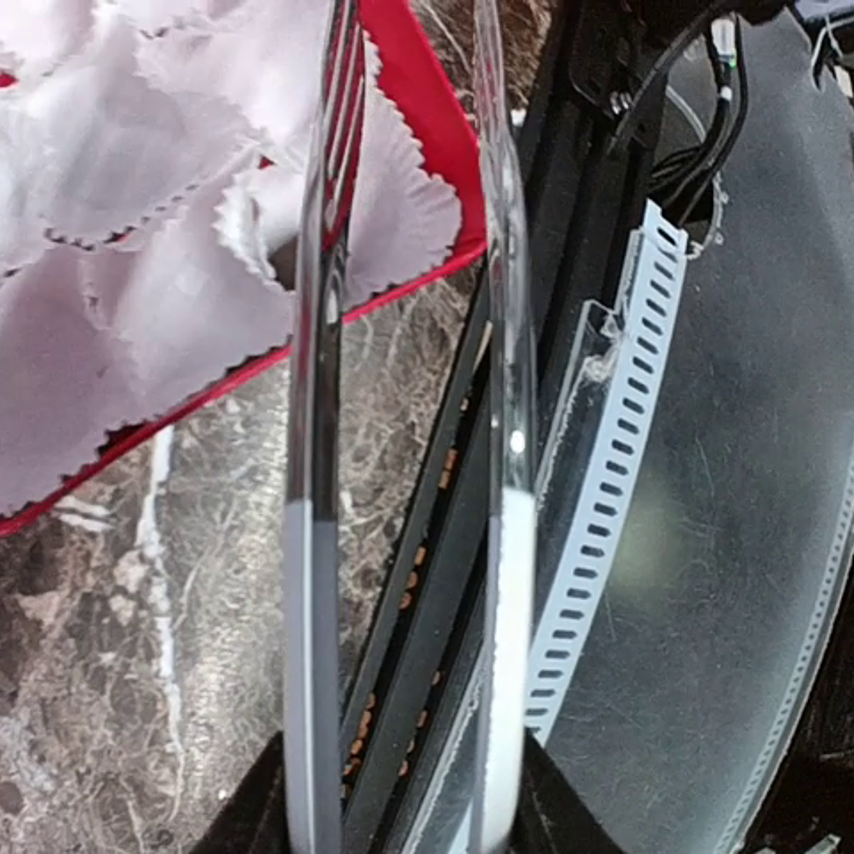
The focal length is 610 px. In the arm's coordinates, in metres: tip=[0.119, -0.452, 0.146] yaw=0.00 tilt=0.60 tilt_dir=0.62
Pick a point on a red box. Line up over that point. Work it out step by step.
Red box: at (415, 84)
Where the gripper would land: (219, 560)
Offset right in the image ~ 0.054 m
Offset up in the image ~ 0.156 m
Image right, in the arm's axes = (cos(yaw), sin(yaw)) = (cos(0.00), sin(0.00)) = (1.000, 0.000)
Image up, in the arm's axes = (-sin(yaw), cos(yaw)) = (0.000, 1.000)
Move = offset right * image right + offset up * image up = 0.054 * (1.000, 0.000) + 0.156 * (0.000, 1.000) = (0.054, 0.156) m
New position = tip + move = (0.119, -0.452) + (0.054, 0.156) = (0.173, -0.296) m
Distance to move = sqrt(0.054**2 + 0.156**2) = 0.165 m
Lined up before the move (within 0.02 m)? 0.165 >= 0.02, so no
